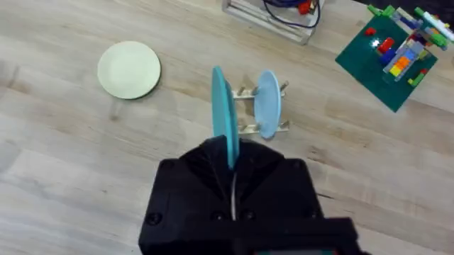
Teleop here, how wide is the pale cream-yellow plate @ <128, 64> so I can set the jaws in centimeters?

11.5 centimeters

